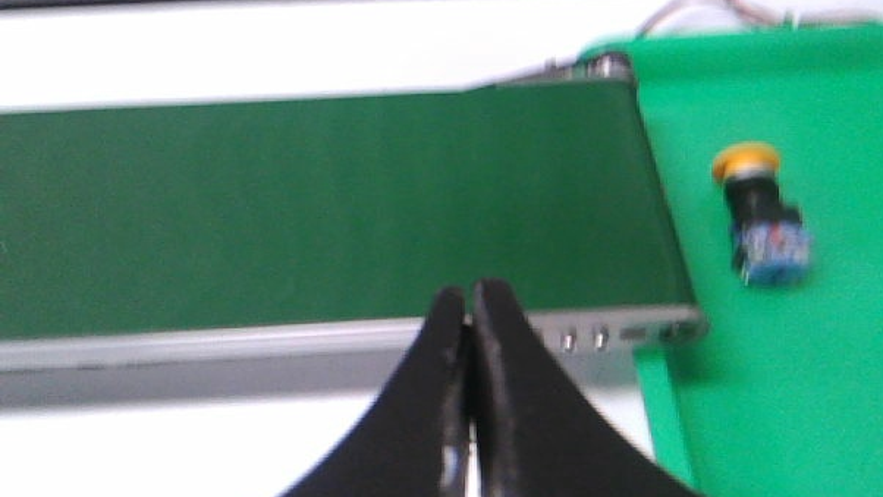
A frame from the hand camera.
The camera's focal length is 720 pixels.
Q: to point at the green tray at 823,396 how must the gripper move in left right and up down
Roughly is fine. Reply in plain English.
A: Shift 16 centimeters to the right and 16 centimeters down.
Q: Should the hand be moved left or right to match up with the button at 761,211? Reply in plain English.
A: Easy: right.
Q: lateral offset of the belt at 324,205 from the gripper fingers? Roughly is fine. Reply in plain English.
A: Approximately 7 centimeters to the left.
Q: Distance from the jaw tips to the green tray at 823,396 along the approach axis? Roughly is fine. Reply in plain English.
A: The green tray at 823,396: 18 centimeters.
